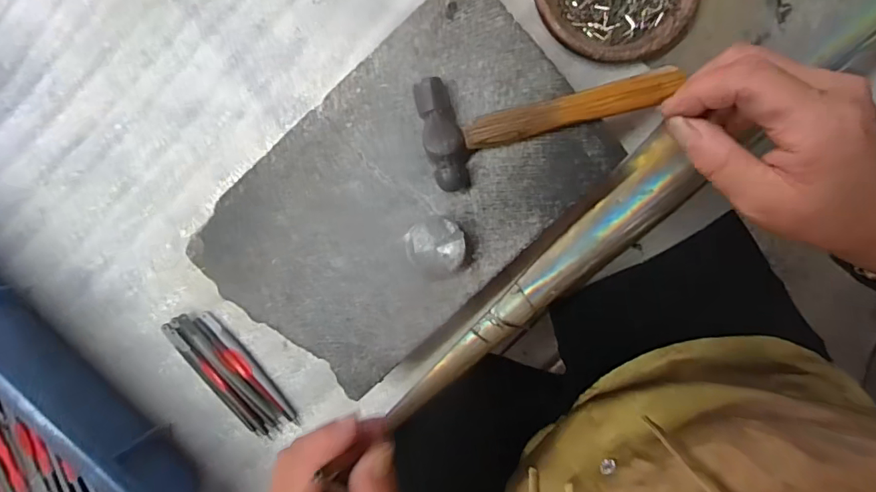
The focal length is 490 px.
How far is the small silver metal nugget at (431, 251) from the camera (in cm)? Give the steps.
Opposite edges: (404, 247), (467, 247)
Real span parallel to the image plane: about 3.7 cm
Apparent span = 467 - 404 = 63 px
Depth = focal length * real span / apparent span = 490 * 3.7 / 63 = 28.8 cm
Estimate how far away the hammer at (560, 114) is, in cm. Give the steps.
Opposite edges: (413, 93), (684, 81)
Real span parallel to the image plane: about 15.9 cm
Apparent span = sqrt((684 - 413)^2 + (93 - 81)^2) = 271 px
Depth = focal length * real span / apparent span = 490 * 15.9 / 271 = 28.7 cm
